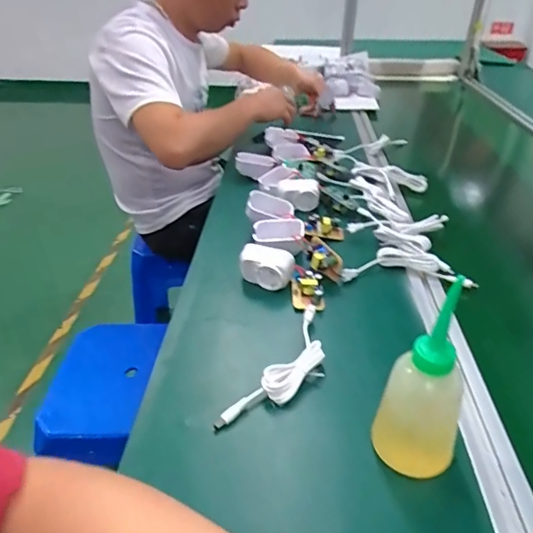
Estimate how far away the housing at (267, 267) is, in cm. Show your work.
Opposite edges: (239, 262), (293, 273)
Real size ≈ 7.1 cm
Size in the image = √((293 − 239)² + (273 − 262)²) = 55 px
Focal length ≈ 460 px
Distance = focal length × real size / size in the image = 460 × 7.1 / 55 = 59.4 cm
